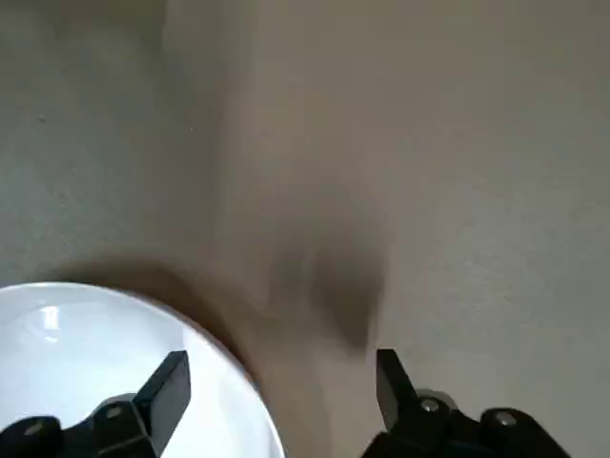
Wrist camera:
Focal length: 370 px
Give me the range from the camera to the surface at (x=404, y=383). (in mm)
115 mm or so.
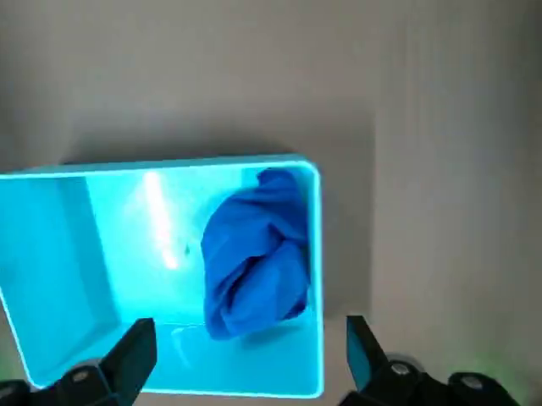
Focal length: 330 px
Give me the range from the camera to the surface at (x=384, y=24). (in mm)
316 mm or so.
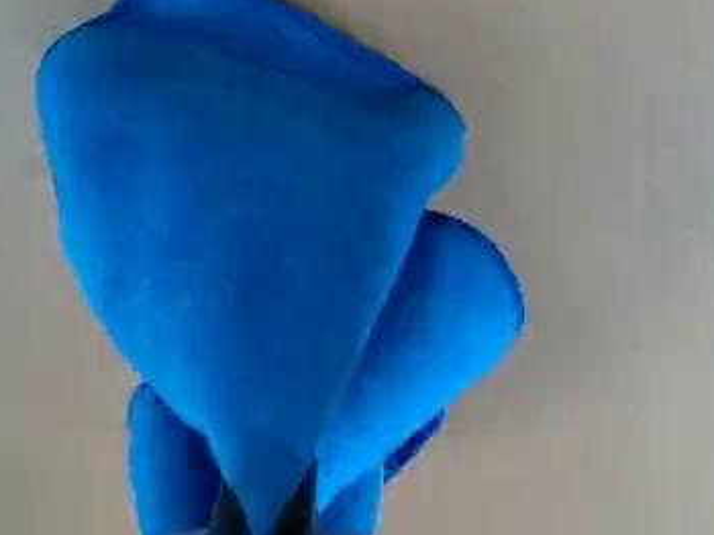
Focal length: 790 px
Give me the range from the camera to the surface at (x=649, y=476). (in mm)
293 mm or so.
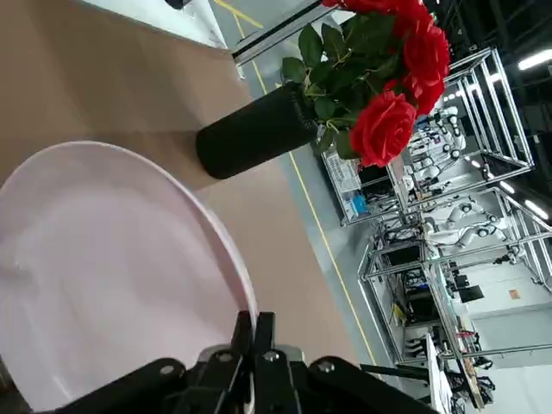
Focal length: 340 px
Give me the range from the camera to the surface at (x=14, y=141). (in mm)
310 mm or so.
